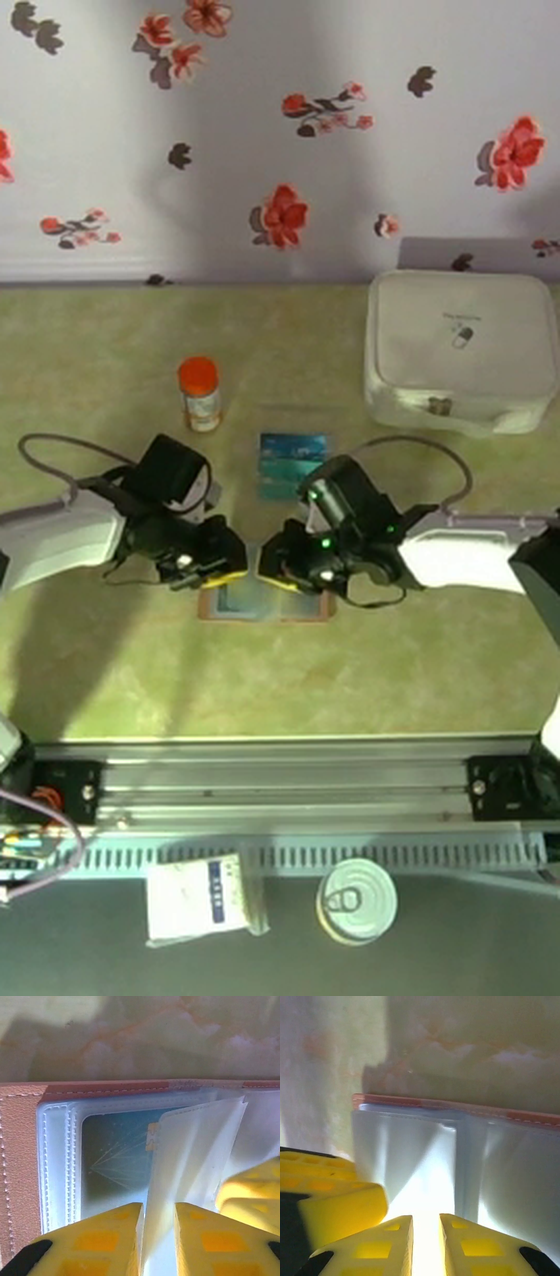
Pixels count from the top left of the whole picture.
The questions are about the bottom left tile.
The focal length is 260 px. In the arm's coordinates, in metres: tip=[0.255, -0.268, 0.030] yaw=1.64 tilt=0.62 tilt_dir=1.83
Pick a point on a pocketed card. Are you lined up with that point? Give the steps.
Pocketed card: pixel (118, 1152)
Where the gripper would land, going straight down: (146, 1187)
Offset right in the image ≈ -0.011 m
Offset up in the image ≈ 0.019 m
Image right, in the arm's axes = (cos(yaw), sin(yaw)) = (cos(1.64), sin(1.64)) = (-0.069, 0.998)
Image up, in the arm's axes = (-sin(yaw), cos(yaw)) = (-0.998, -0.069)
Move = offset right * image right + offset up * image up = -0.011 * (-0.069, 0.998) + 0.019 * (-0.998, -0.069) = (-0.018, -0.012) m
Goal = tip + move = (0.255, -0.268) + (-0.018, -0.012) = (0.237, -0.280) m
Distance to move = sqrt((-0.018)^2 + (-0.012)^2) = 0.022 m
Lined up (within 0.02 m)? 0.022 >= 0.02, so no
